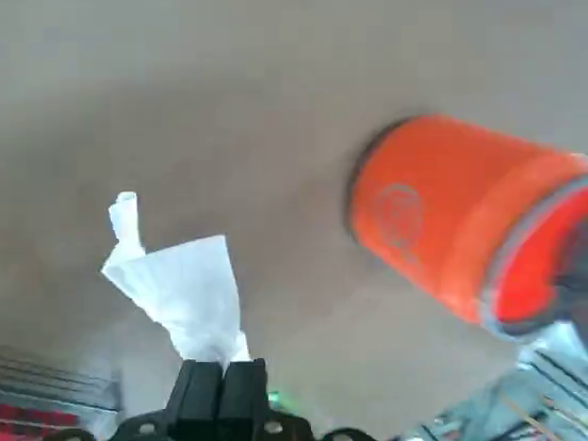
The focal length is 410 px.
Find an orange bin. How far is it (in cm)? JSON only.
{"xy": [471, 209], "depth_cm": 34.8}
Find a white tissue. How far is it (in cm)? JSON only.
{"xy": [181, 284], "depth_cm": 15.7}
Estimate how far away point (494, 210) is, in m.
0.335
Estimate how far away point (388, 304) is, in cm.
61.2
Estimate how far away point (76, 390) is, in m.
0.484
